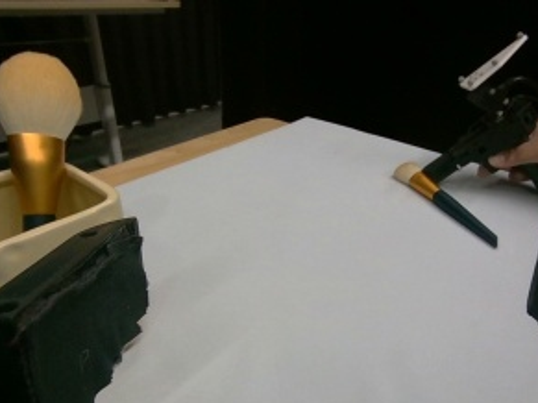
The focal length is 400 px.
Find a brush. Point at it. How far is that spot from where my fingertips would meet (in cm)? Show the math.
Where the fingertips would meet: at (336, 245), depth ≈ 11.2 cm
Brush: at (34, 87), depth ≈ 22.3 cm
Forward = object depth - fingertip depth = 22.3 - 11.2 = 11.1 cm
Right of the fingertips ≈ -15.8 cm
Down from the fingertips ≈ -8.1 cm
Total distance = √(forward² + right² + down²) = √(11.1² + (-15.8)² + (-8.1)²) = 20.9 cm
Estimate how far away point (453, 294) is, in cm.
33.4
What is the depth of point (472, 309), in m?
0.321
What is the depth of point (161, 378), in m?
0.249
